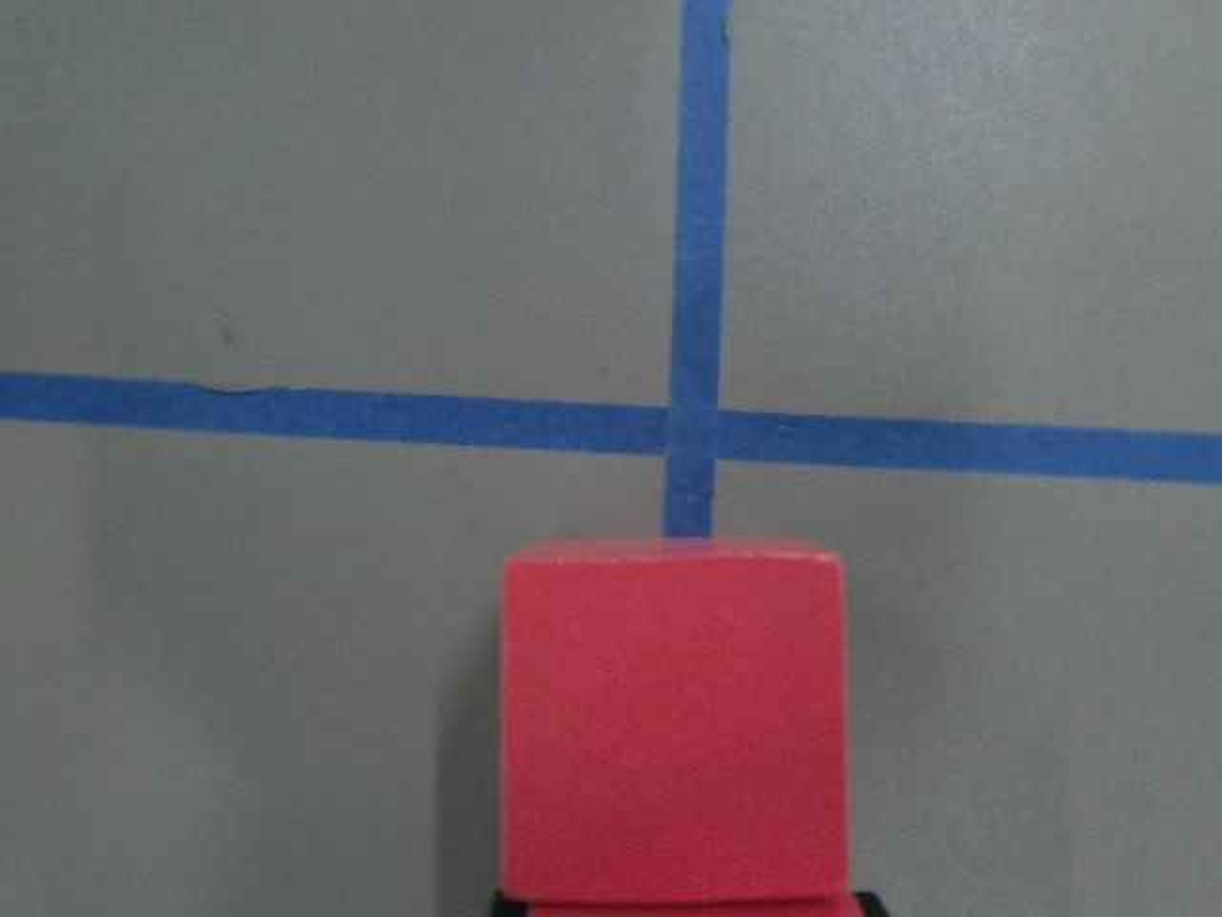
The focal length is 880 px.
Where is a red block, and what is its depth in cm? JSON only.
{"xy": [676, 768], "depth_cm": 13.0}
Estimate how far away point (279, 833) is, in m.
0.179
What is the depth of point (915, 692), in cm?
17.5
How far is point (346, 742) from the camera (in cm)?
17.9
